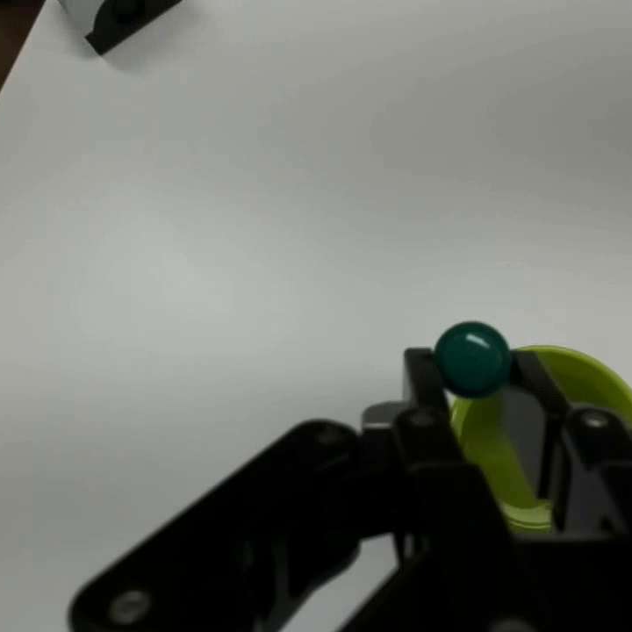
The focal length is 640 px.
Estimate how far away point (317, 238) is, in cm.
42.4
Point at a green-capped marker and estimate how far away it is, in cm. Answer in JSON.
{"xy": [470, 349], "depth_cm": 16.5}
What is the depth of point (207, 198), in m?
0.448
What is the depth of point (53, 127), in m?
0.493
